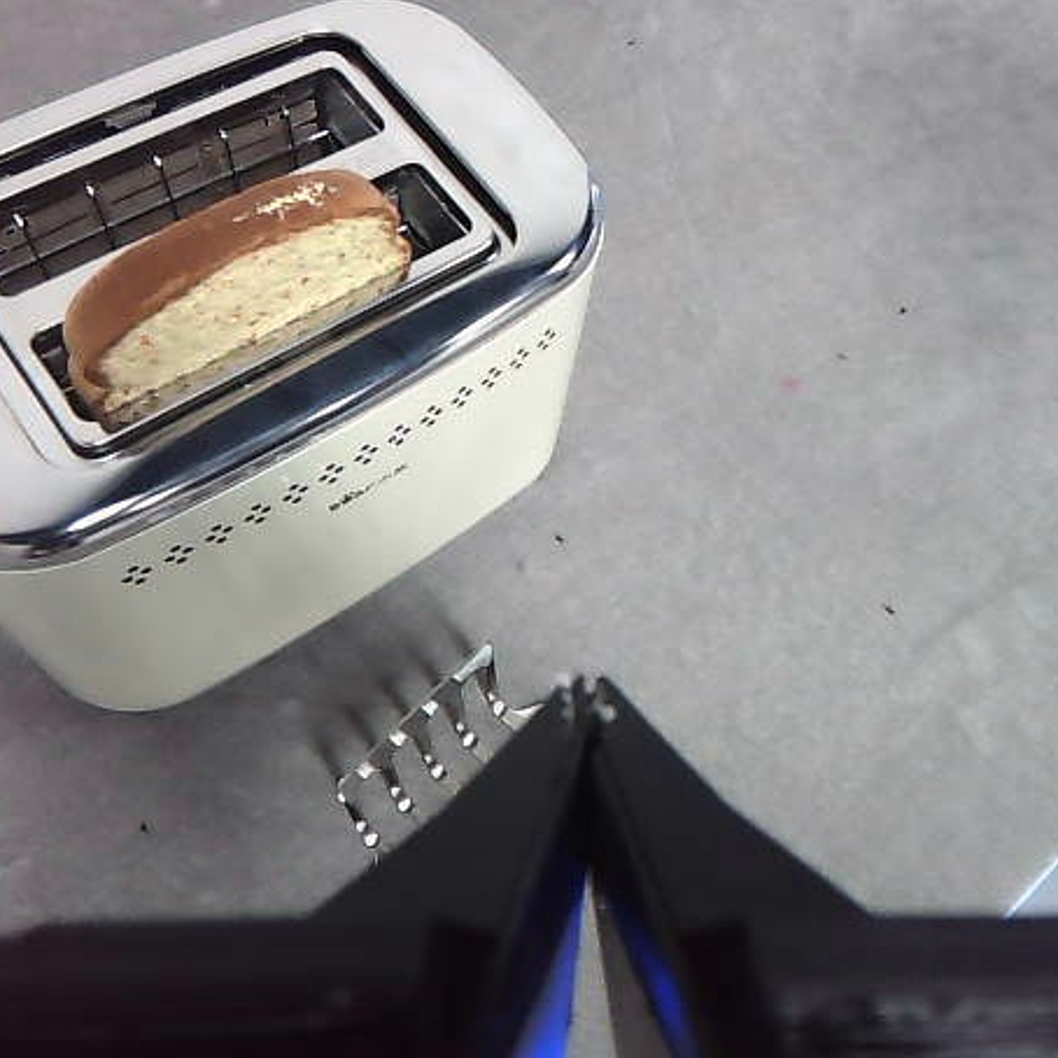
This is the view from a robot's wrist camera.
Physically, the bread located at 285,255 is about 98 millimetres in length.
Relative to the camera, the bread located at 285,255 sits at a depth of 293 millimetres.
The straight-line distance between the toaster located at 152,555 and the bread located at 285,255 is 105 millimetres.
